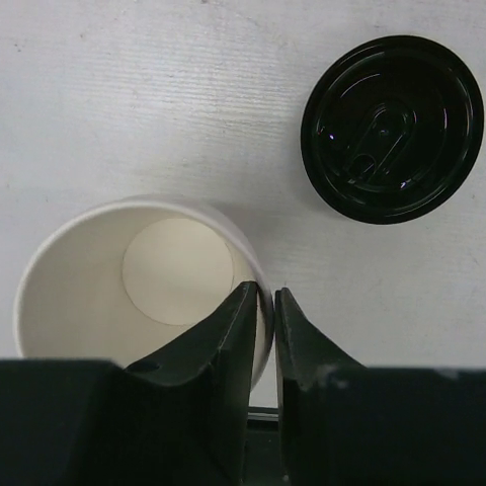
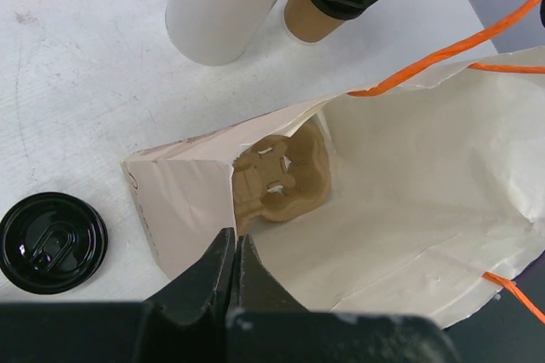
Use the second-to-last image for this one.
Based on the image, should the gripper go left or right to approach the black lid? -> Right.
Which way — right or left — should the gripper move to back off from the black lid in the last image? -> Right.
